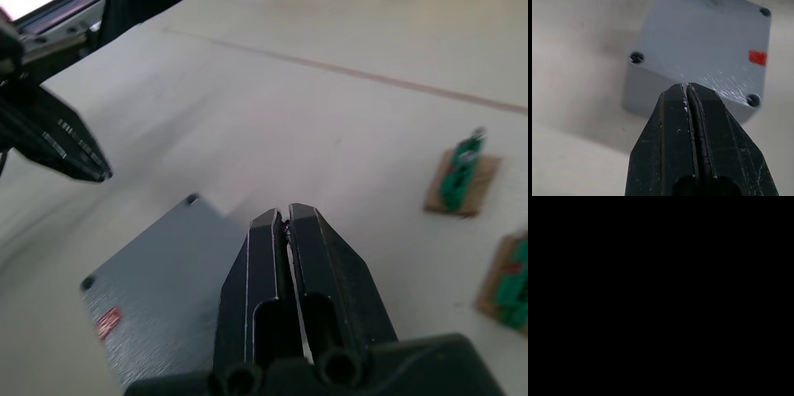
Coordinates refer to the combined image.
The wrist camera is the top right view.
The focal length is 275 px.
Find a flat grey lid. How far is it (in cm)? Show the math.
Location: (704, 43)
Edge pixels: (648, 17), (765, 61)
Apparent span = √((765 − 648)² + (61 − 17)²) = 125 px
Real span ≈ 6.8 cm
Depth = focal length × real span / apparent span = 275 × 6.8 / 125 = 15.0 cm
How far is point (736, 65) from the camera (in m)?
0.14
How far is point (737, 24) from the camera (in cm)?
15.8
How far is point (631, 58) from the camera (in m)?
0.13
